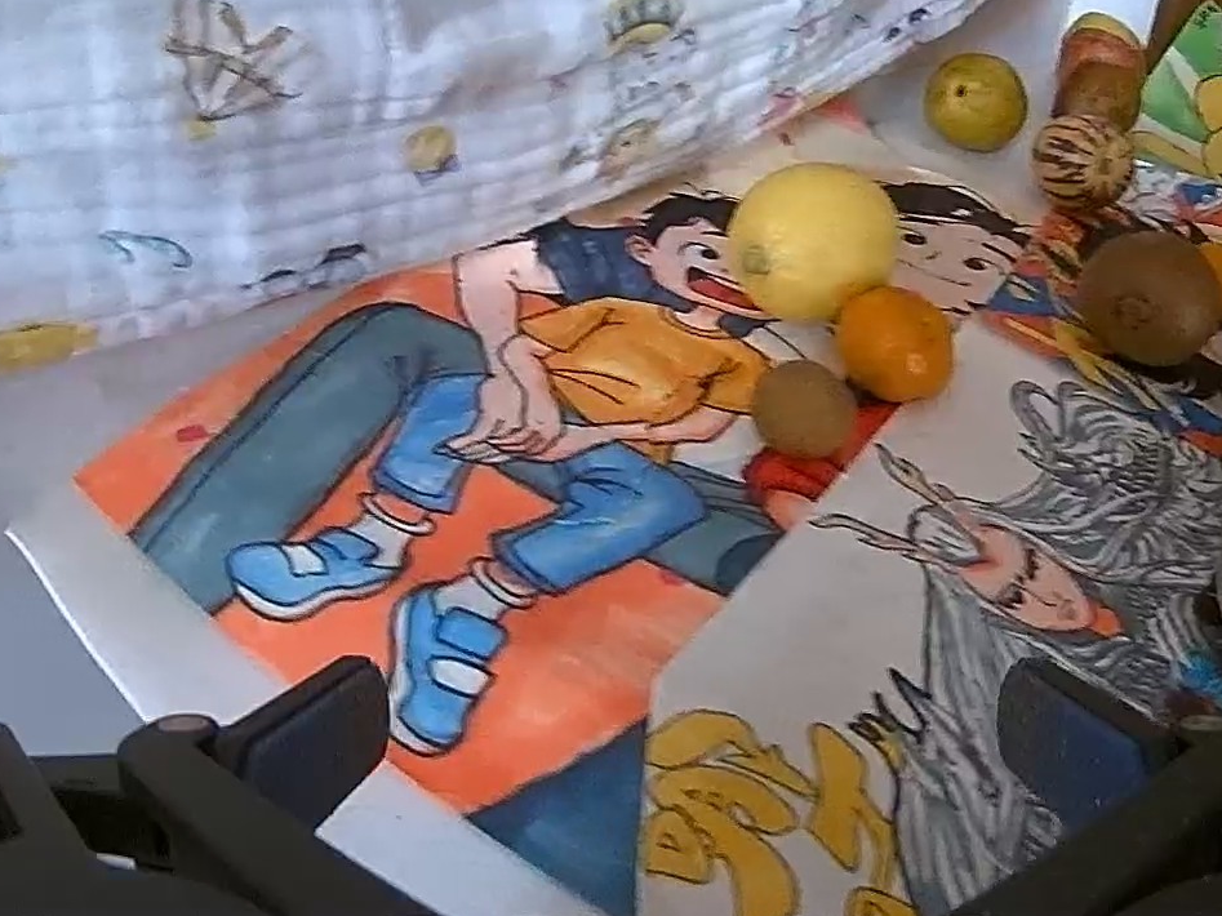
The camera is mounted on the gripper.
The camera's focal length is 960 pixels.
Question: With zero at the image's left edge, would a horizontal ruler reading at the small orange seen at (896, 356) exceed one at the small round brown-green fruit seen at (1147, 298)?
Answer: no

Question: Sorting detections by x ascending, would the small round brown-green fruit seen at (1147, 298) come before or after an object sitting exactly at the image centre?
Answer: after

